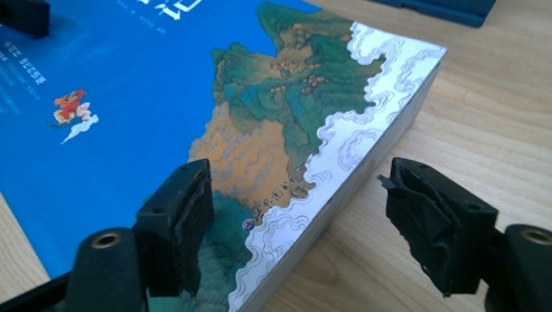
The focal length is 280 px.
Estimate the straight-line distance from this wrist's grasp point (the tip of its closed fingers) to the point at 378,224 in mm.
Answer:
49

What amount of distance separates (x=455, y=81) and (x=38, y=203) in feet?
0.679

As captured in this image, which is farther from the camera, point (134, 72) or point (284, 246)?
point (134, 72)

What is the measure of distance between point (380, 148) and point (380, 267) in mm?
55

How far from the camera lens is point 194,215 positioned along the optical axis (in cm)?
7.4

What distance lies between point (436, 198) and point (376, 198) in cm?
6.7

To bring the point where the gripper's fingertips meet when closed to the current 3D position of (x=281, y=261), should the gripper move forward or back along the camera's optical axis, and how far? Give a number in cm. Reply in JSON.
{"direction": "back", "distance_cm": 3.1}

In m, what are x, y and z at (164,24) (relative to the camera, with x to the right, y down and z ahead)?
(-0.061, -0.073, 0.155)

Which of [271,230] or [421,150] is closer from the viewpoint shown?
[271,230]

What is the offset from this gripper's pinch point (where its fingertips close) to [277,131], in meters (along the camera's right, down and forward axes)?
(-0.008, -0.015, -0.014)

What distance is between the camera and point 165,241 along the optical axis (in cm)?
6.1

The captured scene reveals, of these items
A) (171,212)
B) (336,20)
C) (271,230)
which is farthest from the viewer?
(336,20)

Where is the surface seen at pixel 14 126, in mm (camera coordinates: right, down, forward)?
(-123, -14, 133)

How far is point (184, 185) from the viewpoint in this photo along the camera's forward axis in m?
0.073

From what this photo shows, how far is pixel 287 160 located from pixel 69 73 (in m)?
0.134

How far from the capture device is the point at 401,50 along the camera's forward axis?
10.3 centimetres

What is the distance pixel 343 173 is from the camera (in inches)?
3.42

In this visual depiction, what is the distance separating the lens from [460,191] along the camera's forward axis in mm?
68

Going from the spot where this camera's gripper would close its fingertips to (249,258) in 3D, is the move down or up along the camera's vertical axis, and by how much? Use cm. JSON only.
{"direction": "down", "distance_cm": 2.2}

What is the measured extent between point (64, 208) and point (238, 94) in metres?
0.077

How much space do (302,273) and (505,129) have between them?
0.124m

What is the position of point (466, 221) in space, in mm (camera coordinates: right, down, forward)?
(41, 14, 61)

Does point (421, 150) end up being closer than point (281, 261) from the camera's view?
No

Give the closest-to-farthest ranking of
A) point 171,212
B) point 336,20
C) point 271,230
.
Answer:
point 171,212, point 271,230, point 336,20

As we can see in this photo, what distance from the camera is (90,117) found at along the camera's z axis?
4.93 inches

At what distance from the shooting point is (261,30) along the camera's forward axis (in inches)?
5.22

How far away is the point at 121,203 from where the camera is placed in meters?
0.099
